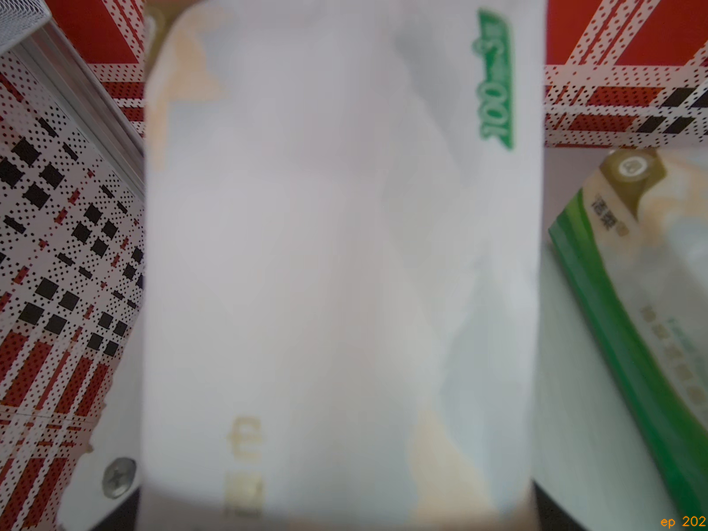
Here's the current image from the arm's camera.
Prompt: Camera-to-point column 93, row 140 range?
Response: 15.0 inches.

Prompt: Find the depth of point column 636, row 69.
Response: 13.0 inches.

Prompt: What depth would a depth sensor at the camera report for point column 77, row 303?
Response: 15.3 inches.

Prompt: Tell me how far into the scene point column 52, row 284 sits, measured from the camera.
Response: 13.9 inches.

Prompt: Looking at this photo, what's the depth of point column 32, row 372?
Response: 13.3 inches.

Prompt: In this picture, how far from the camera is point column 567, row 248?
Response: 5.6 inches.

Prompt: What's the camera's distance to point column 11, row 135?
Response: 11.7 inches.

